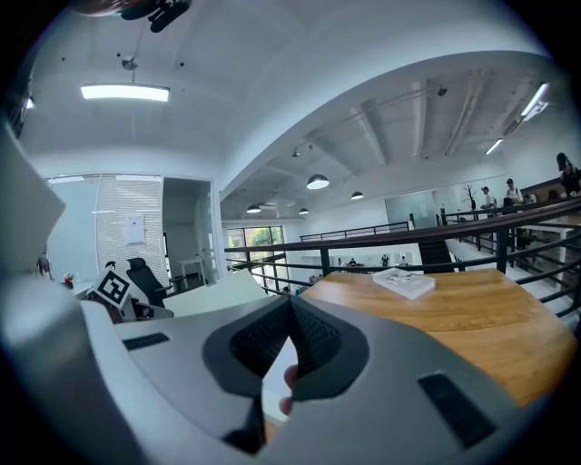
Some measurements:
depth from camera for the spot at (221, 275)
Answer:
237cm
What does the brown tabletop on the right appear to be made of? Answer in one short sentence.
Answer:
It appears to be made of wood.
From the spot at (405, 281), how far is the spot at (340, 252)?
Answer:
736cm
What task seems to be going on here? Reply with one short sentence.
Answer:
A gripper seems to be holding or being handed something thin and pale, with fingertips visible near its jaws, but the exact task isn't clear.
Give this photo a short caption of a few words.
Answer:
Gripper's view of an open-plan office
Work out how far the spot at (171, 188) is from the camera's viewpoint.
Answer:
364cm
Depth reading at the spot at (405, 281)?
Answer:
48cm
